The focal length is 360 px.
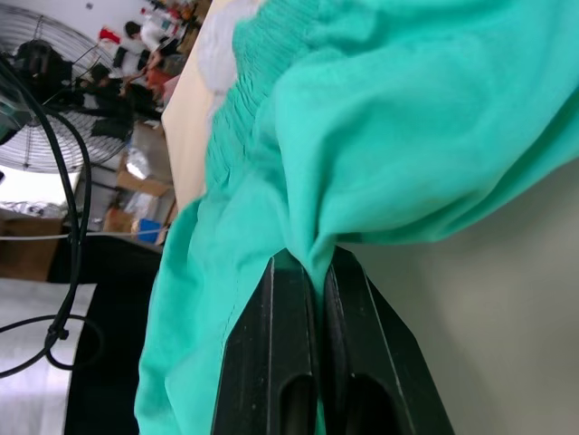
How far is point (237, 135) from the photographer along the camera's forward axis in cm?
19.0

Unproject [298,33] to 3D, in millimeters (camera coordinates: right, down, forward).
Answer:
(4, -72, 141)

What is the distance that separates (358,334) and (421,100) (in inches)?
2.07

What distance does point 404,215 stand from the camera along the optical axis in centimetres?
7.5

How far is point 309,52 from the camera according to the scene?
5.18 inches

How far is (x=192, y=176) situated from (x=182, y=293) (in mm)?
202

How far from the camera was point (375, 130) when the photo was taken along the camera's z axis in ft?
0.263

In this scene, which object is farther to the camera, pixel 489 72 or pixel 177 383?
pixel 177 383

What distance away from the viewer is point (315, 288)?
0.240ft

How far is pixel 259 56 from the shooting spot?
0.165 metres

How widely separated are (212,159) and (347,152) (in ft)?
0.504

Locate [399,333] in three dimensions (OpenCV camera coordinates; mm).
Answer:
(20, 21, 64)

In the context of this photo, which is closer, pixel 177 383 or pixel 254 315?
pixel 254 315

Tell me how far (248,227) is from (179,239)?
91mm

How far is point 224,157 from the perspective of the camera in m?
0.205

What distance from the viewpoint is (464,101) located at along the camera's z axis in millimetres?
78

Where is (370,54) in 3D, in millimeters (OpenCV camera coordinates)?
(22, -44, 97)

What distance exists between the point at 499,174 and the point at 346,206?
0.101 ft

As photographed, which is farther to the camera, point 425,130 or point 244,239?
point 244,239

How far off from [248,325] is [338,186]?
35mm

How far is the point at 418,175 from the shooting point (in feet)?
0.236
